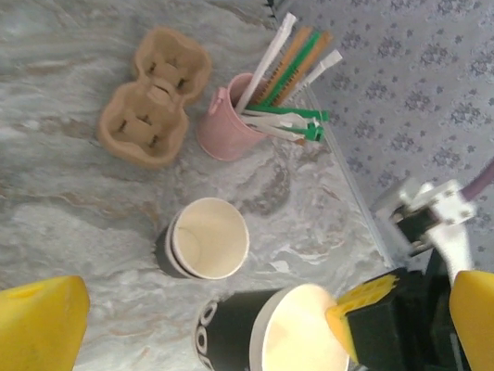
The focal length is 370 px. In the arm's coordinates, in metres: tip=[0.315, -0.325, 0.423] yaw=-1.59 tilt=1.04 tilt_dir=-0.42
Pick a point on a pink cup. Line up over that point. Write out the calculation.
Pink cup: at (223, 127)
Where the gripper would land: (64, 329)
Error right in the image: about 0.138 m
Error up in the image: about 0.261 m
Image right, in the arm's axes = (cos(yaw), sin(yaw)) = (cos(-1.59), sin(-1.59)) = (-0.019, -1.000)
Image up, in the arm's axes = (-sin(yaw), cos(yaw)) = (1.000, -0.019)
Move = error right * image right + error up * image up = 0.138 * (-0.019, -1.000) + 0.261 * (1.000, -0.019) = (0.258, -0.143) m
New position = tip + move = (0.315, -0.325) + (0.258, -0.143) = (0.573, -0.468) m
Length of the move = sqrt(0.258^2 + (-0.143)^2) = 0.295 m
Lined up before moving (within 0.02 m)? 0.295 >= 0.02, so no
